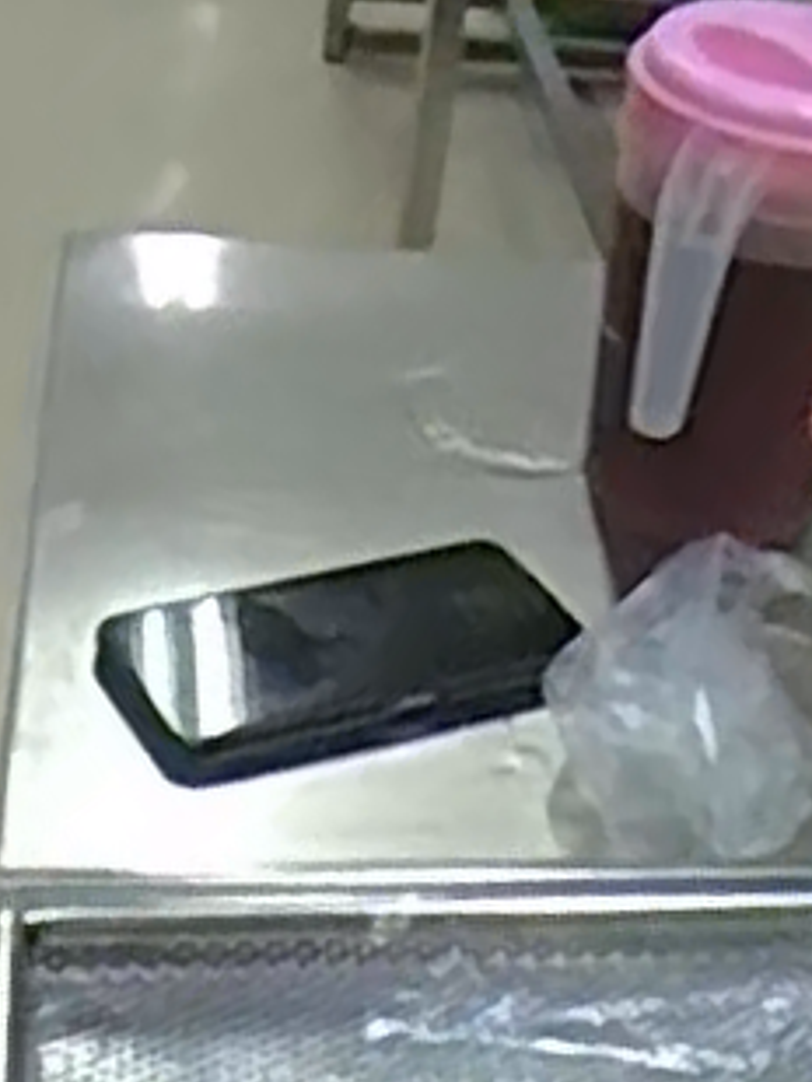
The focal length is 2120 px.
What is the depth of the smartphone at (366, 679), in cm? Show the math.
Edges: (115, 710), (568, 611)
True size across the view: about 16.1 cm
Size in the image = sqrt((568 - 115)^2 + (710 - 611)^2) = 464 px
Distance from the camera = focal length * true size / size in the image = 2120 * 16.1 / 464 = 73.6 cm
